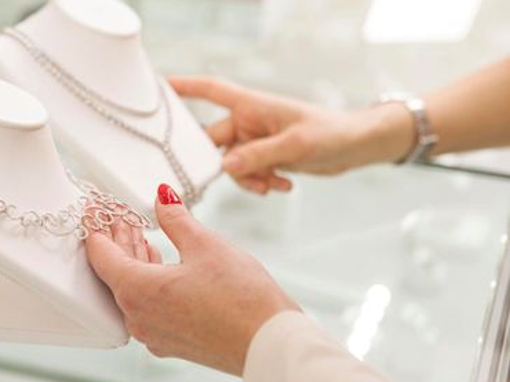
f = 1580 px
> Give me the depth of the silver chain necklace at <48, 221>. No need to be exact. Reply in plain English.
The silver chain necklace at <48, 221> is at a depth of 1025mm.
> How far off is the wristwatch at <421, 124> from the silver chain necklace at <48, 221>? No need to be exact. Reply in plain English.
The real-world distance between the silver chain necklace at <48, 221> and the wristwatch at <421, 124> is approximately 426mm.
